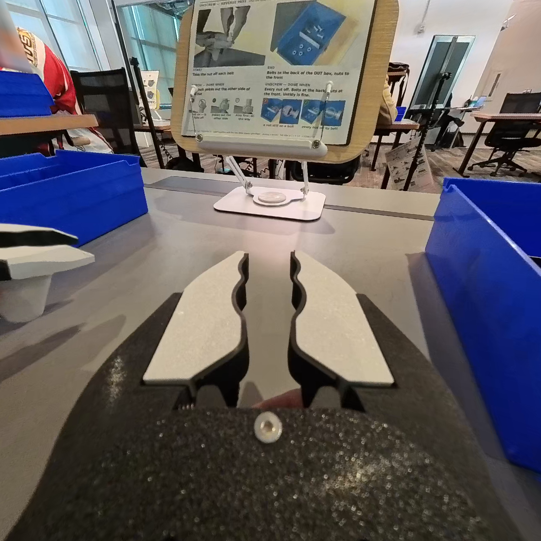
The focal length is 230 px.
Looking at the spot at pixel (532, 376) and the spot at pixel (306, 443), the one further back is the spot at pixel (532, 376).
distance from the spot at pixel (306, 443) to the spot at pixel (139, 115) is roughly 2658 millimetres
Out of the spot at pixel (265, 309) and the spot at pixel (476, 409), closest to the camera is the spot at pixel (476, 409).
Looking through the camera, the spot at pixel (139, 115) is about 1990 millimetres away.
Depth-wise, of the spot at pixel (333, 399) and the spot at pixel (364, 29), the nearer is the spot at pixel (333, 399).
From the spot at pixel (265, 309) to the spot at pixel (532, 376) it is 195 millimetres.
